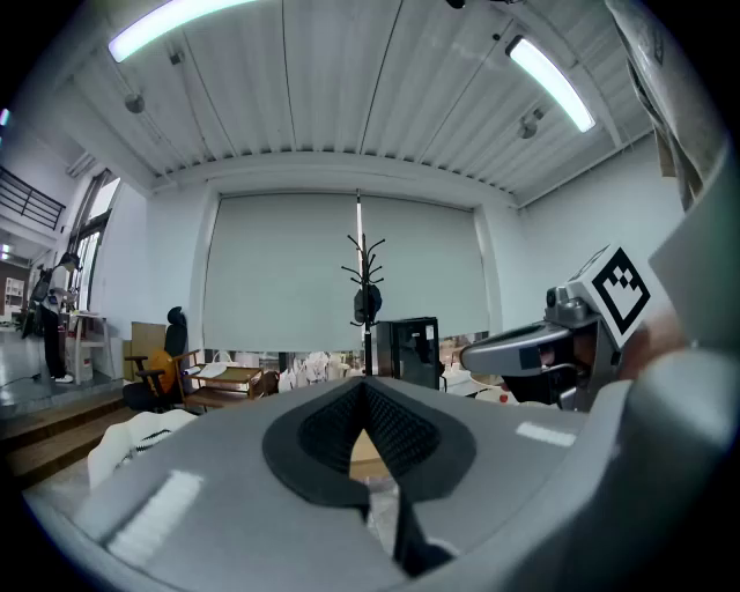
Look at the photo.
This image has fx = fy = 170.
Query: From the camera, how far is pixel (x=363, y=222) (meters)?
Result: 1.943 meters
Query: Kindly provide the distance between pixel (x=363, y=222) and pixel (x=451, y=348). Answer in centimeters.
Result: 188.6 centimeters
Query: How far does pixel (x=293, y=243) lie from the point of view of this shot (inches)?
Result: 69.1 inches
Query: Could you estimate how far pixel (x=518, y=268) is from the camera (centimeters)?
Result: 213.4 centimeters
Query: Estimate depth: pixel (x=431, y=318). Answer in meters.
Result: 1.295 meters
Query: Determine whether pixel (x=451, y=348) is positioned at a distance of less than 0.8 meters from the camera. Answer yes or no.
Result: No
